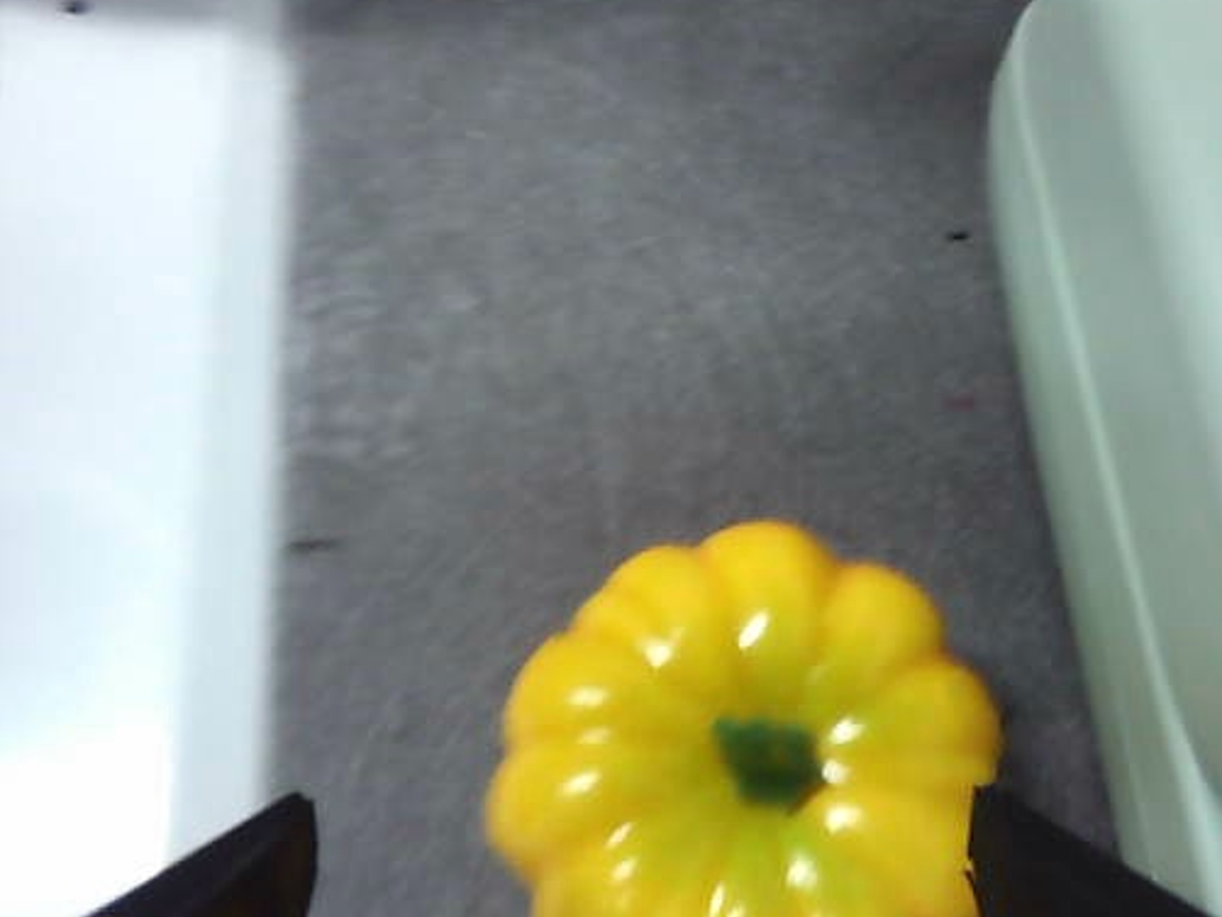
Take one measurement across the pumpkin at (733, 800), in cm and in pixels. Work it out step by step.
True size ≈ 7.4 cm
Endpoints: (532, 892), (983, 688)
Size in the image = √((983 - 532)² + (892 - 688)²) = 495 px
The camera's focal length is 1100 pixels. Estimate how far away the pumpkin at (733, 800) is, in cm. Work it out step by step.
Depth = focal length · true size / size in the image = 1100 · 7.4 / 495 = 16.4 cm
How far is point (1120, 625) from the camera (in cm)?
16.6
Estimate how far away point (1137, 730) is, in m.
0.164
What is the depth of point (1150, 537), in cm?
15.7
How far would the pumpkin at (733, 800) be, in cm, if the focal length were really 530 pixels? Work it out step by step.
Depth = focal length · true size / size in the image = 530 · 7.4 / 495 = 7.9 cm
